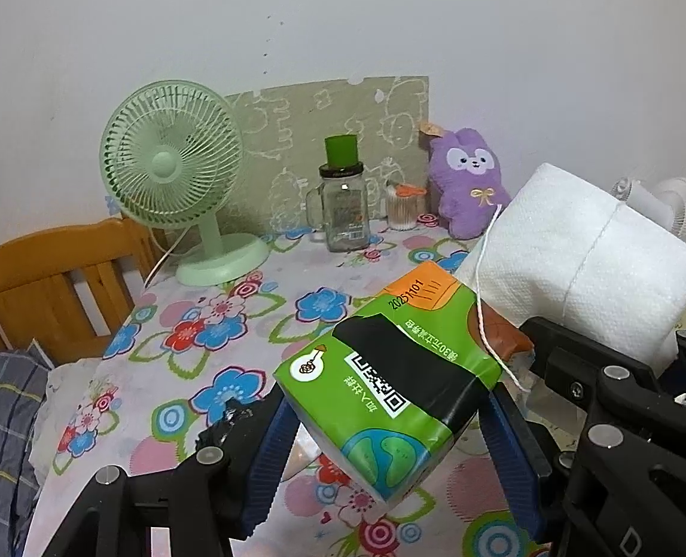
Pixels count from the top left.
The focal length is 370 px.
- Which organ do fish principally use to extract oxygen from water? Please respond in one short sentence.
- Fish principally use their gills to extract oxygen from water.
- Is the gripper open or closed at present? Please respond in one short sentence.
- The gripper is partly open, with its jaws on either side of a package.
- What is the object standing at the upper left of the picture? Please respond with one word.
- Fan
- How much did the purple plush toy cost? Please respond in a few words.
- The photo cannot tell.
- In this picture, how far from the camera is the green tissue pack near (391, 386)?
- 10.2 cm
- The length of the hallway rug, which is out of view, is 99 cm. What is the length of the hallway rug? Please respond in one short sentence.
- The hallway rug is 99 cm long.
